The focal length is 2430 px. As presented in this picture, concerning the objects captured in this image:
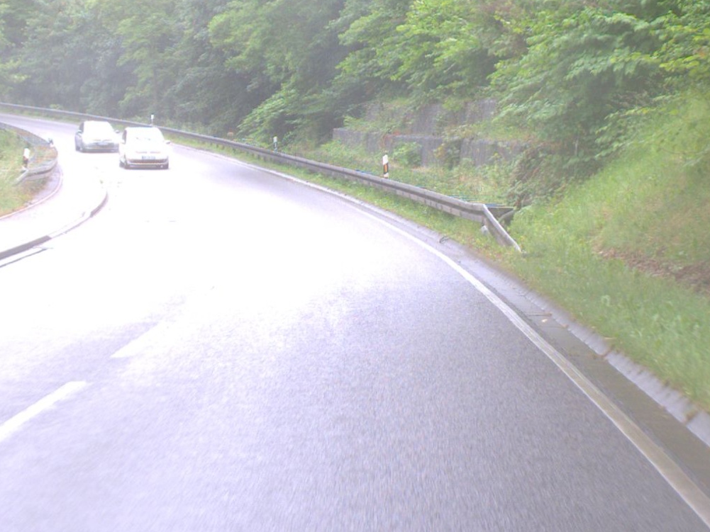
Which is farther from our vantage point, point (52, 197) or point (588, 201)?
point (52, 197)

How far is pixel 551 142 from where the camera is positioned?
4664cm

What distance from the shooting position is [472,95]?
214 ft

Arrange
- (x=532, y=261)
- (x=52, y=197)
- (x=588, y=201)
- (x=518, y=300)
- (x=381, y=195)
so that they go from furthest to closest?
1. (x=381, y=195)
2. (x=52, y=197)
3. (x=588, y=201)
4. (x=532, y=261)
5. (x=518, y=300)

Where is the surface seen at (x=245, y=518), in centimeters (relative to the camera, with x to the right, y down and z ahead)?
(-46, 106, 1034)

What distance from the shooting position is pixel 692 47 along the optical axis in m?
42.4

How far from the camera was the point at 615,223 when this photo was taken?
37293mm

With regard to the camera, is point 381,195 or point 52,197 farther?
point 381,195

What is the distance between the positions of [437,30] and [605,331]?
49.7 meters

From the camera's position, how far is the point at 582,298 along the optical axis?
23.9 metres

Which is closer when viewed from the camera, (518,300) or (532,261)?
(518,300)

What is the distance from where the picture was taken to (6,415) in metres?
14.6

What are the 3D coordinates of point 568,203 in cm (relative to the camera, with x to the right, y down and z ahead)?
(381, -111, 4333)

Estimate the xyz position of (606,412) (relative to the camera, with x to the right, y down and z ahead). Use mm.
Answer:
(1516, 882, 14677)

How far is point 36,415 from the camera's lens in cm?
1427

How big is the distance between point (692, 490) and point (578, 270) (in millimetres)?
17533

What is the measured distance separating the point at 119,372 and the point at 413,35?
56936 mm

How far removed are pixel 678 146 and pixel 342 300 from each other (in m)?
15.0

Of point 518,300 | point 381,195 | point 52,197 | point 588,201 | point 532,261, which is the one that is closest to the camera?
point 518,300

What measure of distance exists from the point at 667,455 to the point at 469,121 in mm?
52550

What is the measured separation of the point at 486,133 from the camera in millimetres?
58248

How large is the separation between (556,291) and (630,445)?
13.0 metres

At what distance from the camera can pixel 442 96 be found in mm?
71599
